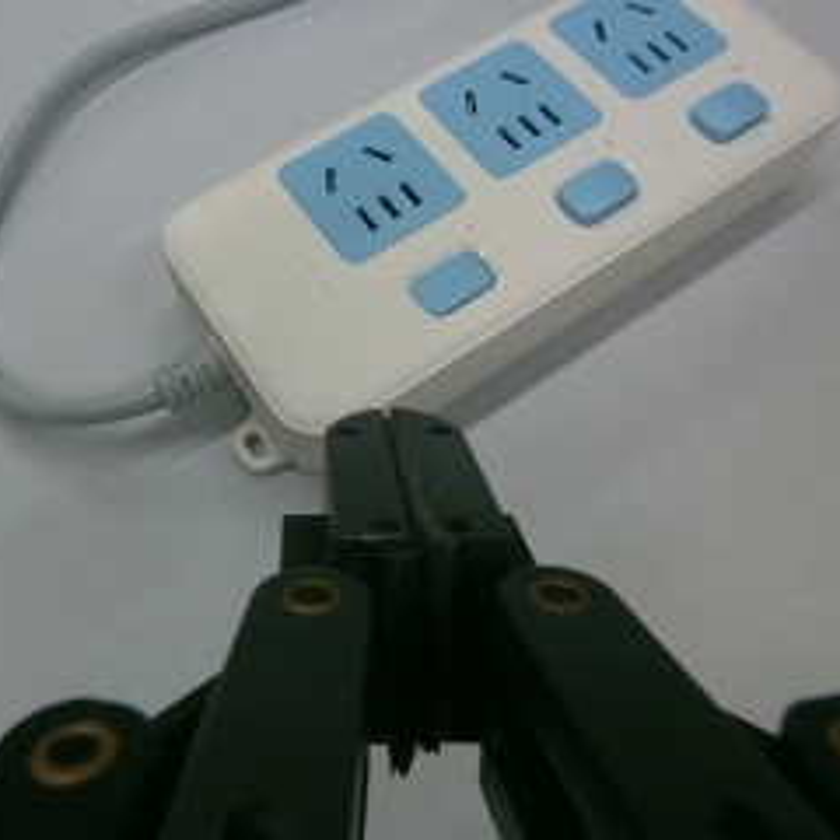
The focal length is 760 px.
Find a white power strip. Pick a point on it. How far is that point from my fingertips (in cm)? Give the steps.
Where the fingertips would meet: at (390, 471), depth: about 11.4 cm
White power strip: at (442, 229), depth: about 17.6 cm
Forward = object depth - fingertip depth = 17.6 - 11.4 = 6.2 cm
Right of the fingertips: about 1.7 cm
Down from the fingertips: about -5.2 cm
Straight-line distance = sqrt(forward^2 + right^2 + down^2) = sqrt(6.2^2 + 1.7^2 + (-5.2)^2) = 8.3 cm
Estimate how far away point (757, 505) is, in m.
0.18
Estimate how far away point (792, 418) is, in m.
0.19
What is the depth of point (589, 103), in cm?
18.7
